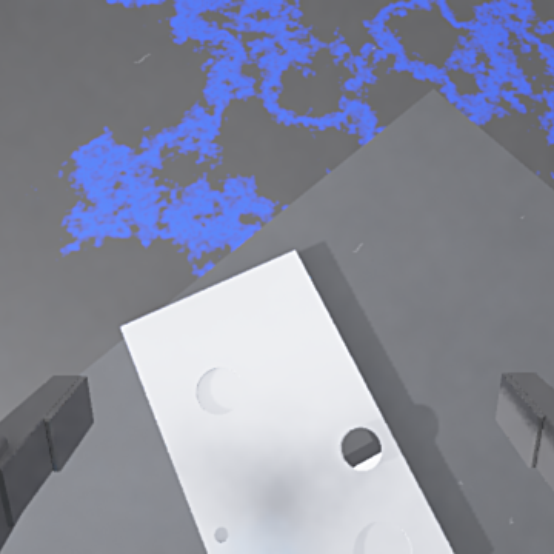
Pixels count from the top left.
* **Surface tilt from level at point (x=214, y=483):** 0°
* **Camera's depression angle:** 71°
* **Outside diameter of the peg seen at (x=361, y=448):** 0.02 metres
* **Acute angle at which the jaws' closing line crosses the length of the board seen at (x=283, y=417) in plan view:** 64°
